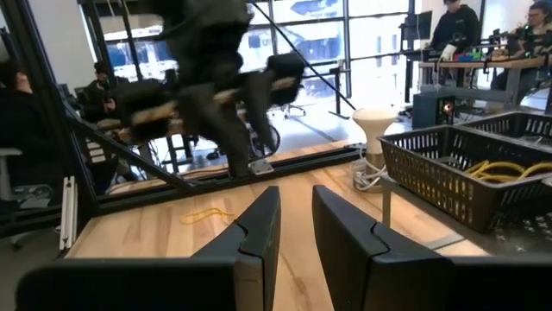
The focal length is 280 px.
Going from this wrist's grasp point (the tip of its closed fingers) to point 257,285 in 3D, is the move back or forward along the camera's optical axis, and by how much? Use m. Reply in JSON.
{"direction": "back", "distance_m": 0.058}

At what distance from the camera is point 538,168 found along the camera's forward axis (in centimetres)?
26.2

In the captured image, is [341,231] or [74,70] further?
[74,70]

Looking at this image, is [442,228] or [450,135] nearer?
[450,135]

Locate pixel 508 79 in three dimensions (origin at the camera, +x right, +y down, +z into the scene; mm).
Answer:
(2472, -775, 2936)

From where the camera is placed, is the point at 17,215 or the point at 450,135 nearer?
the point at 450,135

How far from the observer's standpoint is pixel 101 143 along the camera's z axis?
0.618m

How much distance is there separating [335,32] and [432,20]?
4.561ft

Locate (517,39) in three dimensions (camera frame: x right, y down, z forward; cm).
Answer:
(254.4, -118.9, 290.6)

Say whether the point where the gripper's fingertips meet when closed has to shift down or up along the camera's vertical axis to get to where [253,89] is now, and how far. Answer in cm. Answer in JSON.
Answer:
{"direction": "up", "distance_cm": 7.7}

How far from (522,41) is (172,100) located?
12.797 ft

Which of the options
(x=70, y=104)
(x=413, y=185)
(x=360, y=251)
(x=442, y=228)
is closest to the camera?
(x=360, y=251)

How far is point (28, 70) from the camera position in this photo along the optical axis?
1.720 feet

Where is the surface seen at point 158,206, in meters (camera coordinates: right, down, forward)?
(-0.274, 0.124, 0.661)

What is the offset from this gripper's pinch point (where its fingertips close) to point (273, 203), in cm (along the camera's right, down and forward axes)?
(-1.1, -0.3, -2.1)

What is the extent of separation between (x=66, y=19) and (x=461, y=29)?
4385 mm

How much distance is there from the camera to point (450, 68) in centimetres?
338.9

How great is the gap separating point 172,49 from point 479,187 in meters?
0.294

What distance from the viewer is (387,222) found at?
38.4 cm

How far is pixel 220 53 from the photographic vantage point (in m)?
0.265

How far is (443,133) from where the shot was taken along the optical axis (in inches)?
14.36

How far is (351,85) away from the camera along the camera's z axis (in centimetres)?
472.6

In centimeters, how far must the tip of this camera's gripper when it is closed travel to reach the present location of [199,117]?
16.3

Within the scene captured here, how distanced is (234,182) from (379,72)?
4.603m

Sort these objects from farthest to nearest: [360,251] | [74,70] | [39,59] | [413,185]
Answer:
[74,70] > [39,59] > [413,185] > [360,251]

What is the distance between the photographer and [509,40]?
2939mm

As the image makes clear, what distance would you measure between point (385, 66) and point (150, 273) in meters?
5.175
